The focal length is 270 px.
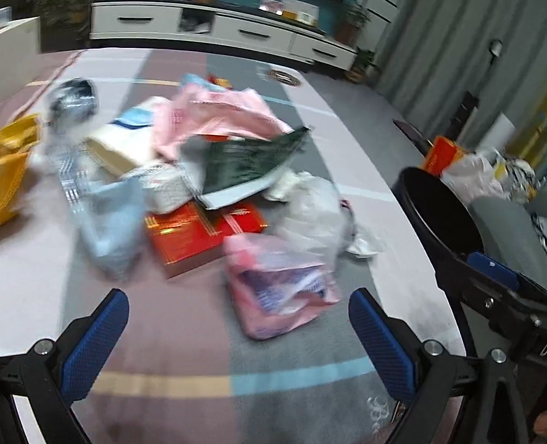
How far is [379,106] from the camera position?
2.121m

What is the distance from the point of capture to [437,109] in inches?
74.76

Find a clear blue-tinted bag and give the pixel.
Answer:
(107, 218)

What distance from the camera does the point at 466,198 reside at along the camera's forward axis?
927mm

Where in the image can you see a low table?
(5,298)

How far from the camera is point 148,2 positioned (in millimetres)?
1158

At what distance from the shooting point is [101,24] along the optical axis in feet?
3.741

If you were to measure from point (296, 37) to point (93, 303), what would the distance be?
7.041 feet

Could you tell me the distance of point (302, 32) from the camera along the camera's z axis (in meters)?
1.680

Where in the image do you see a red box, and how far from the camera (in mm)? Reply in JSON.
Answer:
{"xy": [203, 232], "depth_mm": 204}

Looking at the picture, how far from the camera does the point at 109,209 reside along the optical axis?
0.149m

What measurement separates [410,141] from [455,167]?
3.340 feet

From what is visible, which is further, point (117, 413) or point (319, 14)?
point (319, 14)

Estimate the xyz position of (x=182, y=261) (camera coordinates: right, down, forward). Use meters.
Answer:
(-0.066, 0.029, 0.188)

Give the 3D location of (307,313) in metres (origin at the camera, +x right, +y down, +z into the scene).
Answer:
(0.026, 0.065, 0.187)

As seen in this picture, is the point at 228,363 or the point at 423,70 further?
the point at 423,70

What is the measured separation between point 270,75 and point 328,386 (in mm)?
564

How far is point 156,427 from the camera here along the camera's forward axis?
0.123 m

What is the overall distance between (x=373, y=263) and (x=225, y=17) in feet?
6.194

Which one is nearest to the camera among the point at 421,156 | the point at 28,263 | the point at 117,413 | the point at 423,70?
the point at 117,413

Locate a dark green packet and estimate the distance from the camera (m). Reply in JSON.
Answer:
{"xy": [248, 161], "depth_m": 0.228}

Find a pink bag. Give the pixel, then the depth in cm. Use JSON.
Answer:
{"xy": [279, 284], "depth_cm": 17.1}
